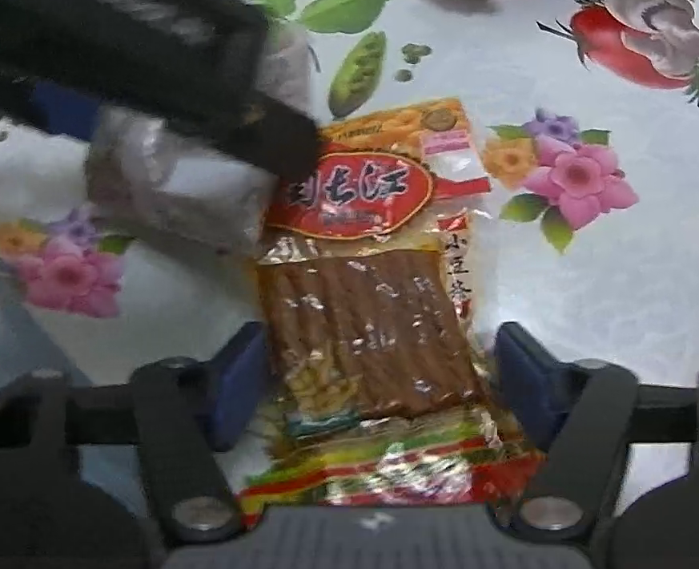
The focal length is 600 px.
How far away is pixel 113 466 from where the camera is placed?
0.150 meters

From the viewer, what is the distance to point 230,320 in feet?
0.568

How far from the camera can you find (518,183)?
0.195 m

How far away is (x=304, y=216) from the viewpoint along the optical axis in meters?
0.175

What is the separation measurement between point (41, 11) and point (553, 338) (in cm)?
15.1

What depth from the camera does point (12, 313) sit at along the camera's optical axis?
0.595 ft

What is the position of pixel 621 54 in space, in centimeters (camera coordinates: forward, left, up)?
(23.1, -12.2, 10.1)

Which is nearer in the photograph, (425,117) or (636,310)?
(636,310)

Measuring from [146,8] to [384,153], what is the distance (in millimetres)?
112

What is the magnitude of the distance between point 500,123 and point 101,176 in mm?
143

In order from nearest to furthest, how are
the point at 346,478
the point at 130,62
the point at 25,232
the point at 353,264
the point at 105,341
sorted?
the point at 130,62
the point at 346,478
the point at 353,264
the point at 105,341
the point at 25,232

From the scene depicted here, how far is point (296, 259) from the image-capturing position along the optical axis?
0.544 feet

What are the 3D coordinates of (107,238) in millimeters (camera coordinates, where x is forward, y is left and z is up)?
(189, 82, 14)

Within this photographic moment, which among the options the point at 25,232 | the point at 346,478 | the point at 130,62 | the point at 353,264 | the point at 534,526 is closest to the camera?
the point at 534,526

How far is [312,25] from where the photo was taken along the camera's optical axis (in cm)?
24.5

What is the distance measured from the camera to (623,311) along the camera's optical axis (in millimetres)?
168

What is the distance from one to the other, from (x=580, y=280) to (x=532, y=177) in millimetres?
43

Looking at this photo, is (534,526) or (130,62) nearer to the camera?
(534,526)

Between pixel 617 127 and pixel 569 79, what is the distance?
0.031 meters

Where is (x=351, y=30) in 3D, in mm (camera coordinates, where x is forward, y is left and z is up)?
(243, 0, 110)

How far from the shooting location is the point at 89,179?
181 millimetres

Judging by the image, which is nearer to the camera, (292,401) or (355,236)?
(292,401)

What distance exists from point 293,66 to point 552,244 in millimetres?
105
